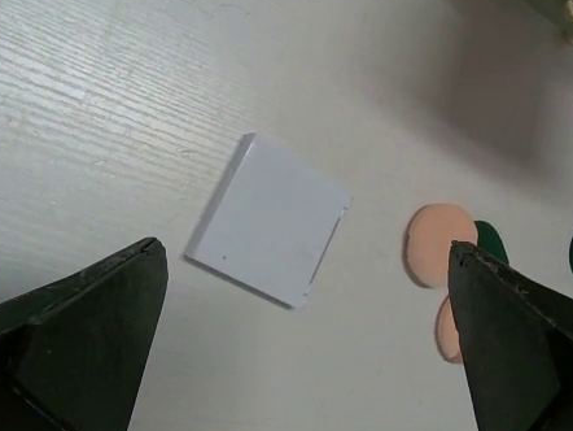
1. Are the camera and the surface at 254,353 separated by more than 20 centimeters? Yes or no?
yes
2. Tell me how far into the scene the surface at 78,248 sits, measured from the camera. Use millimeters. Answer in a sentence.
The camera sees the surface at 78,248 at a depth of 245 millimeters.
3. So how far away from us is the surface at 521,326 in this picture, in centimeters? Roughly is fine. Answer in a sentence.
The z-distance from the camera to the surface at 521,326 is 9 centimeters.
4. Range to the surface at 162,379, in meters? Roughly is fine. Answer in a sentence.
The surface at 162,379 lies at roughly 0.27 meters from the camera.
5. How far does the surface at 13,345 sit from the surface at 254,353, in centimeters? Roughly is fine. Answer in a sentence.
The distance separating the surface at 254,353 and the surface at 13,345 is roughly 22 centimeters.
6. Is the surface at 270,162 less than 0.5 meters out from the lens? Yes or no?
yes
